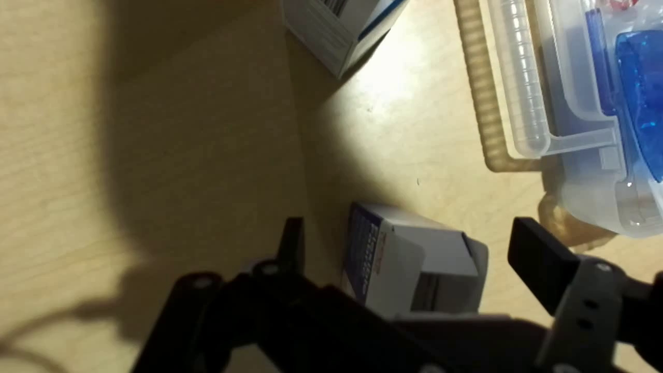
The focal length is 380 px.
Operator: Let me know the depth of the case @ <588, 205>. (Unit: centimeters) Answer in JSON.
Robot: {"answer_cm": 24.4}
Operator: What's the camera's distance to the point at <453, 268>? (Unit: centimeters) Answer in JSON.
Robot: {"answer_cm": 14.1}
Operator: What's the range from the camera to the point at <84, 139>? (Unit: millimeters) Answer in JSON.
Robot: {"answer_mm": 242}
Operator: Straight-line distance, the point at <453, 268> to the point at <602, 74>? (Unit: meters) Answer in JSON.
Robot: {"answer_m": 0.168}
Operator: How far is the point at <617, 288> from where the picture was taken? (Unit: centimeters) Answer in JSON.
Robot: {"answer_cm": 10.4}
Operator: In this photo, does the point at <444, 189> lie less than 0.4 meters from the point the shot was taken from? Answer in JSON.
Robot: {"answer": true}
